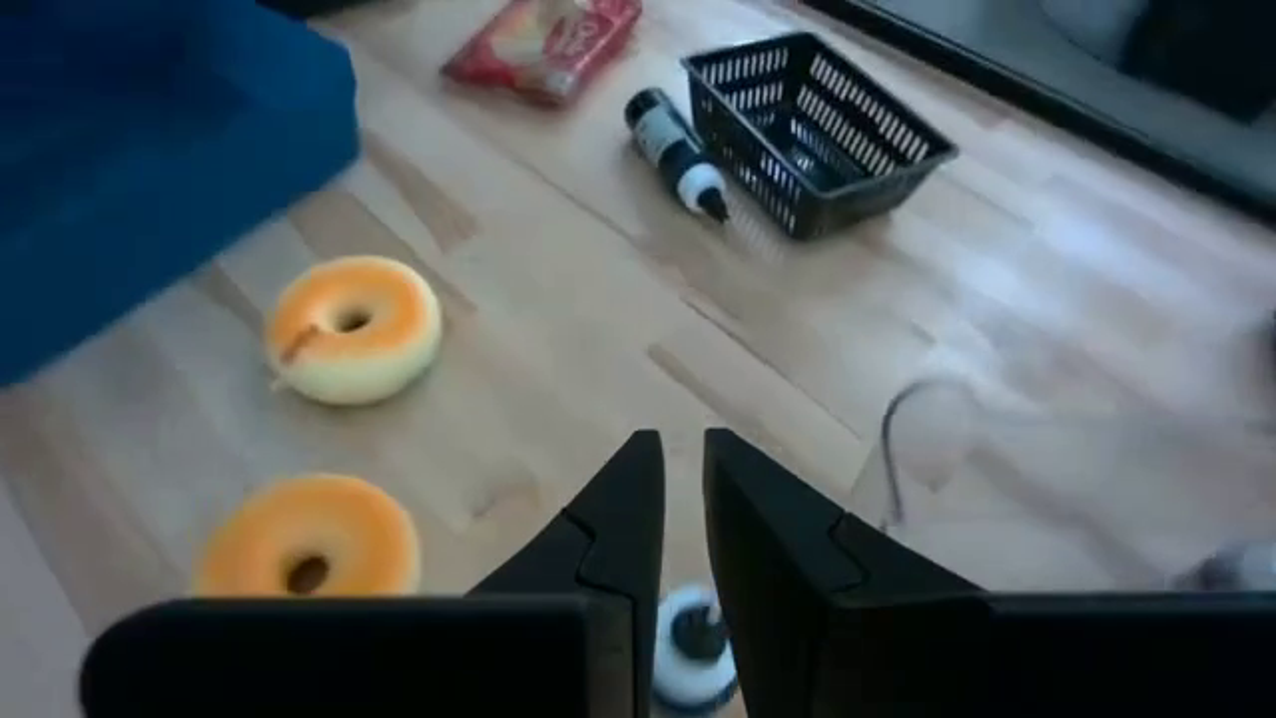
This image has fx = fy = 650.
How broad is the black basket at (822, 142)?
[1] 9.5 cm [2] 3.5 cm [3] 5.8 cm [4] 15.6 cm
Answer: [4]
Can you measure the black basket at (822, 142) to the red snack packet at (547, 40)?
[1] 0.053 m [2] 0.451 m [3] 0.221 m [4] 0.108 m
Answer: [3]
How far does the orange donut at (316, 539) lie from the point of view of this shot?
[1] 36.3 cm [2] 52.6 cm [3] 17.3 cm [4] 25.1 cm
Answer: [4]
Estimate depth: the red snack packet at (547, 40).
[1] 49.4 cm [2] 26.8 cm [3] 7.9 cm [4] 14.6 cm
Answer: [1]
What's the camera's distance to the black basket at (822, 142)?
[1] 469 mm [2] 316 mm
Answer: [1]
